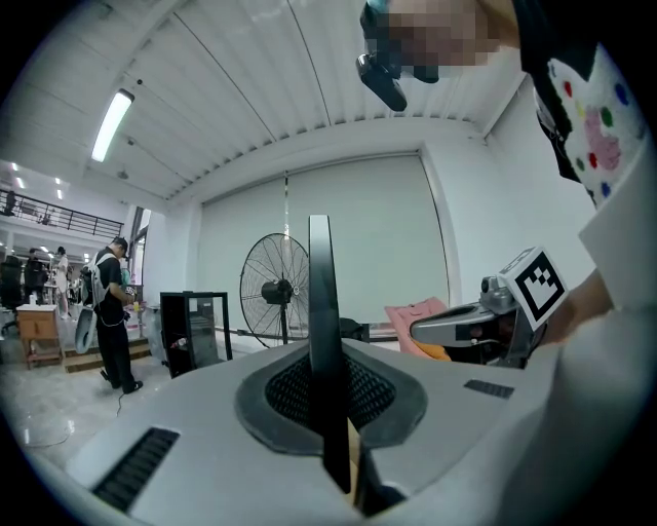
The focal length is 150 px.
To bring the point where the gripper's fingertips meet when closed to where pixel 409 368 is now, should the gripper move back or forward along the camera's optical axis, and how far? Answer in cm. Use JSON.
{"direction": "back", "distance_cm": 5.2}

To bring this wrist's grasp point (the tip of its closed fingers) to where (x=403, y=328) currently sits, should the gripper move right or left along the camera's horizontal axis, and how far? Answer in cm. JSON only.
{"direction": "right", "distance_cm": 54.5}

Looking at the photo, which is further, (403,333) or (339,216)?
(339,216)

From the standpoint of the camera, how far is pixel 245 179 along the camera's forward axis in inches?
76.54

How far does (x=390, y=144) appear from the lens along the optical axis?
149.0 cm

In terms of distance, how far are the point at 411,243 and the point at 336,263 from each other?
82.1 cm

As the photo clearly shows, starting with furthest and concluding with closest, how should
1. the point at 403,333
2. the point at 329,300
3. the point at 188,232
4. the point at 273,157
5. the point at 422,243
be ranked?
the point at 188,232, the point at 273,157, the point at 422,243, the point at 403,333, the point at 329,300

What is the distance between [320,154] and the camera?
167.3 cm

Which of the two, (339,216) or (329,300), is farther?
(339,216)

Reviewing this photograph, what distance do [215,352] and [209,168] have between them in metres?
2.593

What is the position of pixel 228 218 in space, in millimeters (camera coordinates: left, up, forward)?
(1493, 700, 2089)

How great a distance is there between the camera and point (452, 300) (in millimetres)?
1294

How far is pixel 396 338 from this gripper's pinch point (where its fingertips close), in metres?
1.730

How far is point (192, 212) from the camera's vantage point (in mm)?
2082

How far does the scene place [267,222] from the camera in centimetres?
191.0

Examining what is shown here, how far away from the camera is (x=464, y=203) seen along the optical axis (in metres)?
1.199

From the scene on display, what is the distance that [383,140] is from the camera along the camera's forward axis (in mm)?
1425

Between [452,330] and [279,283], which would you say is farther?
[279,283]

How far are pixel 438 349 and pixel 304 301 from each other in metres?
0.922

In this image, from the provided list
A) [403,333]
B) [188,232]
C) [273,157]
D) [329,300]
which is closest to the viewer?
[329,300]

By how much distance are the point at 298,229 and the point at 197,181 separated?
215.6 centimetres

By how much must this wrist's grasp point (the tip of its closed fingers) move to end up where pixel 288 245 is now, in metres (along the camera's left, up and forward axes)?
(0.264, 0.184, 0.935)

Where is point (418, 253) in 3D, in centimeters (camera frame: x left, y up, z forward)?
(-95.4, 11.1, 146.2)

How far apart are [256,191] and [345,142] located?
1386 mm

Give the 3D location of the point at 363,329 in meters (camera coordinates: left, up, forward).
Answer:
(-0.374, -0.647, 1.442)

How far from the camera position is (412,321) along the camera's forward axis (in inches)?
43.29

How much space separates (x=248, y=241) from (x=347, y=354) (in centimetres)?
216.5
